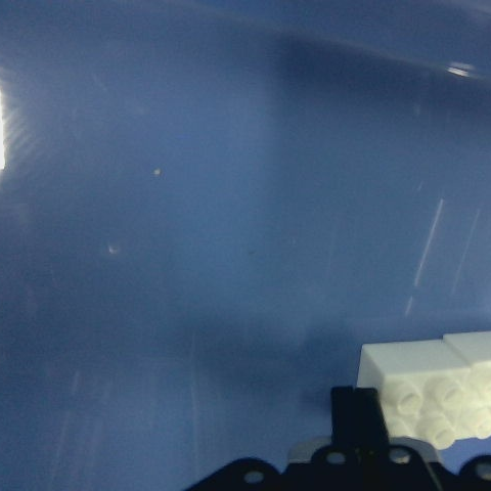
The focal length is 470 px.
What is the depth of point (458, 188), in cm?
15.8
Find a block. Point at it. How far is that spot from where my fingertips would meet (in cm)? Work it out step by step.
Where the fingertips would meet: at (353, 417), depth ≈ 16.0 cm
Block: at (453, 388), depth ≈ 15.6 cm
Ahead = object depth - fingertip depth = 15.6 - 16.0 = -0.4 cm
Right of the fingertips ≈ 3.3 cm
Down from the fingertips ≈ -1.1 cm
Total distance = √(ahead² + right² + down²) = √((-0.4)² + 3.3² + (-1.1)²) = 3.5 cm
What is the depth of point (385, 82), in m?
0.138
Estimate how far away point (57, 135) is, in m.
0.119
